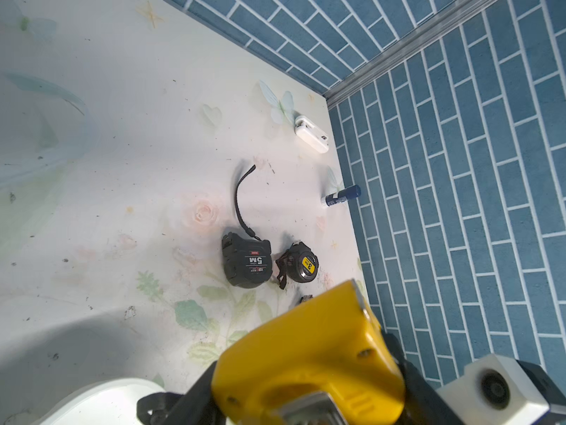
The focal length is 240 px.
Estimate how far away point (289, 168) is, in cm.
50.2
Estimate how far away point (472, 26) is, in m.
0.51
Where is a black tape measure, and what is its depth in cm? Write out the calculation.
Pixel: (298, 261)
Edge pixels: (291, 246), (301, 282)
Span in pixels = √((301 - 291)² + (282 - 246)²) = 37 px
Physical span ≈ 6.2 cm
Depth = focal length × physical span / span in pixels = 240 × 6.2 / 37 = 40.2 cm
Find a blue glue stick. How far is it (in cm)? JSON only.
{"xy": [333, 199], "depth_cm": 55.6}
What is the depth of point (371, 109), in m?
0.65
